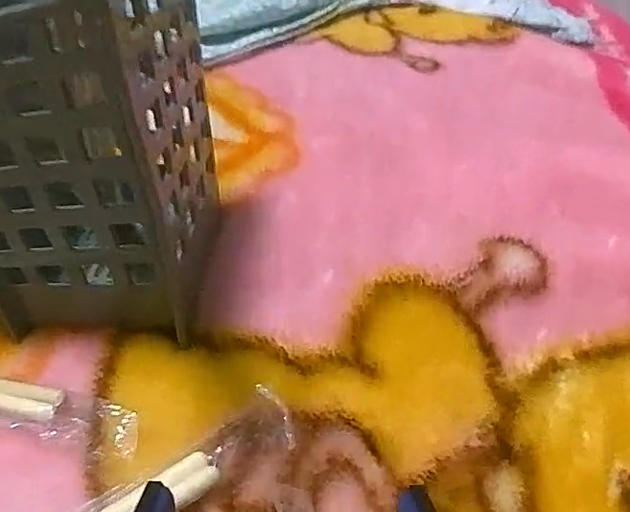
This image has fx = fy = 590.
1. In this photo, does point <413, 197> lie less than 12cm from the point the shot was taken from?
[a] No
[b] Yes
a
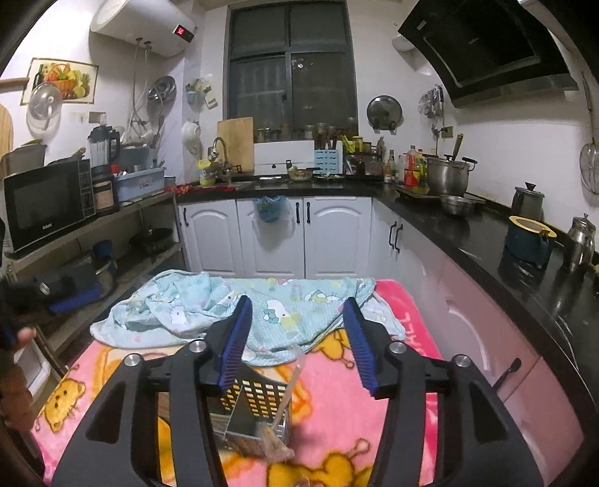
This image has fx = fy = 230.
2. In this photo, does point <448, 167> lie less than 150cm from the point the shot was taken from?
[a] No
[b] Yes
b
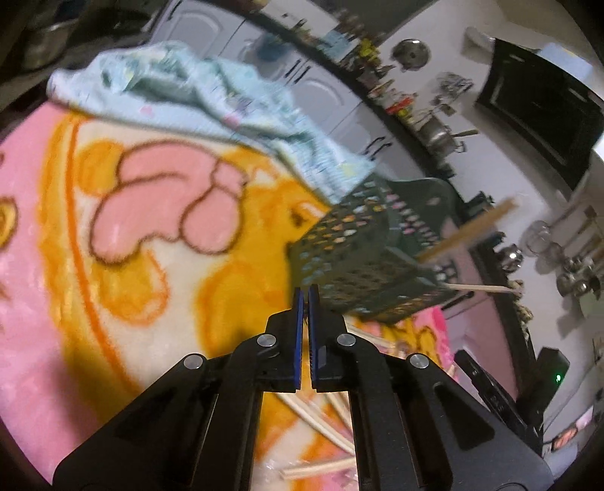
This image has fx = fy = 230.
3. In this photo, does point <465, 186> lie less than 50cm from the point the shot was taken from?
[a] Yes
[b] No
b
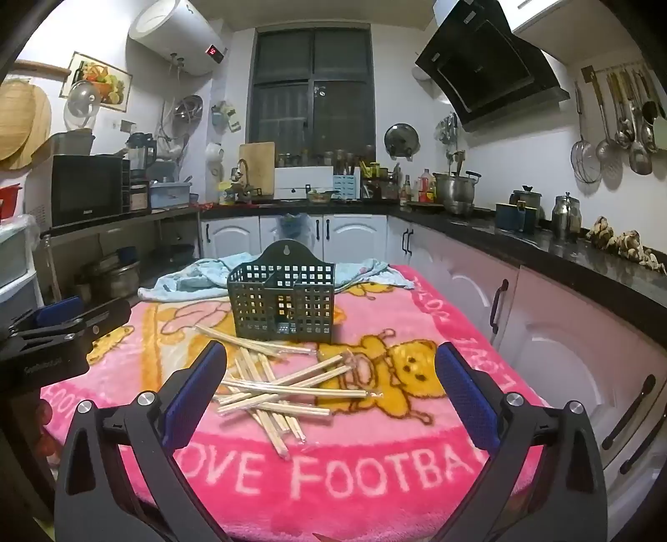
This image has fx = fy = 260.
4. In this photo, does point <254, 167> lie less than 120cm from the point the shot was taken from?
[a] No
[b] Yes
a
